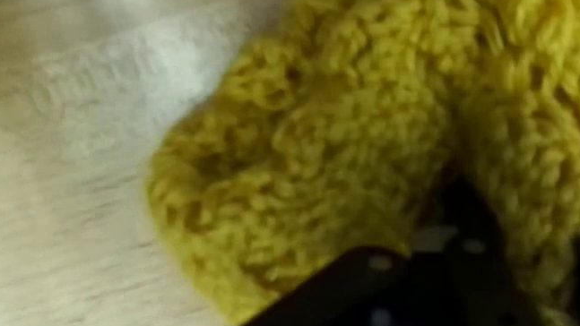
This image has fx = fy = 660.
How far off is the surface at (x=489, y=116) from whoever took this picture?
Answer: Approximately 0.133 m.
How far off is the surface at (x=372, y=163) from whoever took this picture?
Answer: Approximately 0.142 m.
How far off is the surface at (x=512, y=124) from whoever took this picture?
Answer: Approximately 0.130 m.
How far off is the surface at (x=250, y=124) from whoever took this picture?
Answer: Approximately 0.159 m.
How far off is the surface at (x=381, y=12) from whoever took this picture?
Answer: Approximately 0.139 m.
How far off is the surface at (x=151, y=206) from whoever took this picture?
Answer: Approximately 0.157 m.
